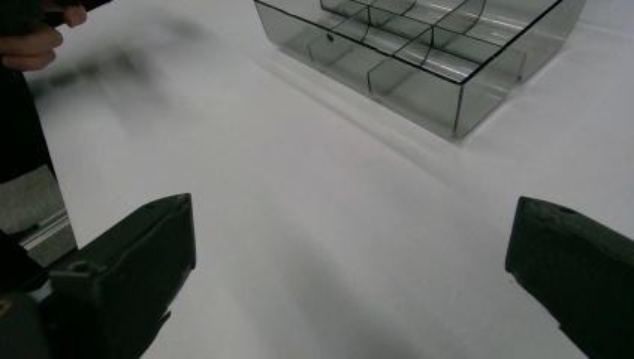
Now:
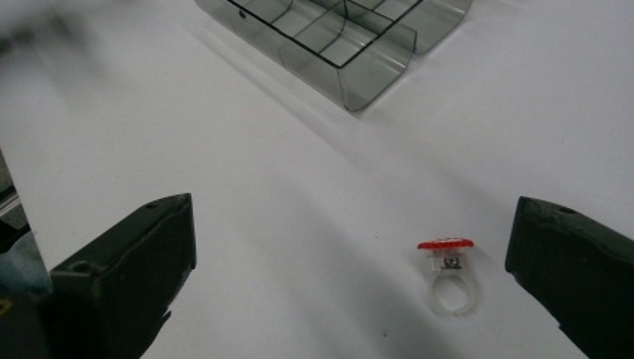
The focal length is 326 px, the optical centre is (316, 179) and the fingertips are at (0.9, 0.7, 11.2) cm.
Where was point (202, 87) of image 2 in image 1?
[273, 114]
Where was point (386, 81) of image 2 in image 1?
[489, 106]
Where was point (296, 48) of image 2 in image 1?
[398, 65]
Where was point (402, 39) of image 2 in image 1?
[510, 63]
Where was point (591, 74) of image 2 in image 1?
out of view
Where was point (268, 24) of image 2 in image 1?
[361, 43]
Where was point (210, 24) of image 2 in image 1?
[277, 56]
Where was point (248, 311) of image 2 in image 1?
out of view
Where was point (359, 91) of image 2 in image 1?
[467, 115]
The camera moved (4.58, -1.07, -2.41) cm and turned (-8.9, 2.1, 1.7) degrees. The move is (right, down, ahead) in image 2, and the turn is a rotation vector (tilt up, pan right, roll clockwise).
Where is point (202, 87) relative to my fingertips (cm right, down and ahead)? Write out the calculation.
Match in image 1: (273, 114)
Lens distortion: small
Corrected for the turn = (273, 114) rotated by (8.9, -2.1, -1.7) degrees = (256, 60)
Disparity in x = 256 - 202 = 54 px
Pixels from centre = 256 - 316 = -60 px
Depth = (focal length · move right - pixels from centre · move ahead) / disparity = (326 · 4.58 - (-60) · (-2.41)) / 54 = (1493.08 - 144.6) / 54 = 1348.48 / 54 = 25.0 cm
Right of the camera = (x - centre x) · depth / focal length = (202 - 316) · 25.0 / 326 = -8.7 cm
Down from the camera = (y - centre y) · depth / focal length = (87 - 179) · 25.0 / 326 = -7.1 cm
From the fingertips = (right, down, depth) - fingertips = (-8.7, -7.1, 25.0) - (0.9, 0.7, 11.2) = (-9.6, -7.8, 13.8) cm
Between the fingers? no
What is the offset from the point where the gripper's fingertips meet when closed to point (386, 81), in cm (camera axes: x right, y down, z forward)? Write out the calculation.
Match in image 1: (489, 106)
Lens distortion: small
Corrected for the turn = (489, 106) rotated by (8.9, -2.1, -1.7) degrees = (479, 47)
Disparity in x = 479 - 386 = 93 px
Pixels from centre = 479 - 316 = 163 px
Depth = (focal length · move right - pixels from centre · move ahead) / disparity = (326 · 4.58 - 163 · (-2.41)) / 93 = (1493.08 - (-392.83)) / 93 = 1885.91 / 93 = 20.3 cm
Right of the camera = (x - centre x) · depth / focal length = (386 - 316) · 20.3 / 326 = 4.4 cm
Down from the camera = (y - centre y) · depth / focal length = (81 - 179) · 20.3 / 326 = -6.1 cm
From the fingertips = (right, down, depth) - fingertips = (4.4, -6.1, 20.3) - (0.9, 0.7, 11.2) = (3.5, -6.8, 9.1) cm
Between the fingers? no
